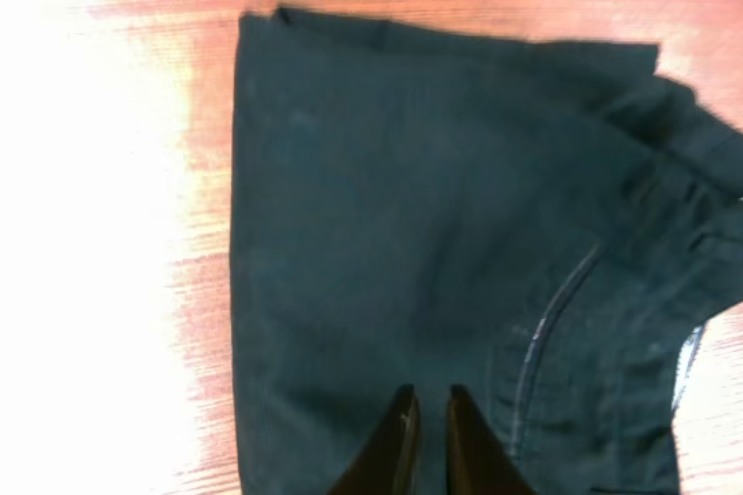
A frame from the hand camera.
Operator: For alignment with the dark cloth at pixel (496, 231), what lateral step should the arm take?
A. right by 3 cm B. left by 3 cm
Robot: A
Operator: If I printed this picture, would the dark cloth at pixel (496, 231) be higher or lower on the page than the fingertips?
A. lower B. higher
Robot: B
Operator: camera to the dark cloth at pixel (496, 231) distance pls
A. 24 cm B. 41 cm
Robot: A
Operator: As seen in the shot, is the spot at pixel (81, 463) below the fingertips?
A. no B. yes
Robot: B
